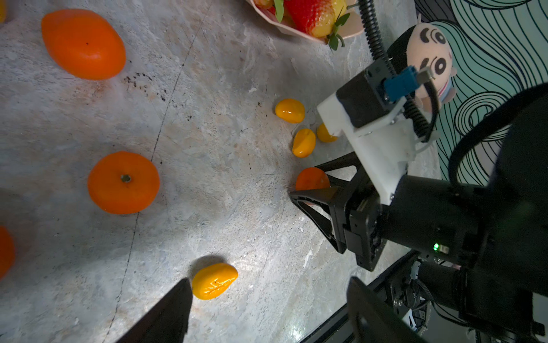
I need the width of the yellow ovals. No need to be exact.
approximately 3 centimetres
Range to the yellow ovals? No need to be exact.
approximately 23 centimetres
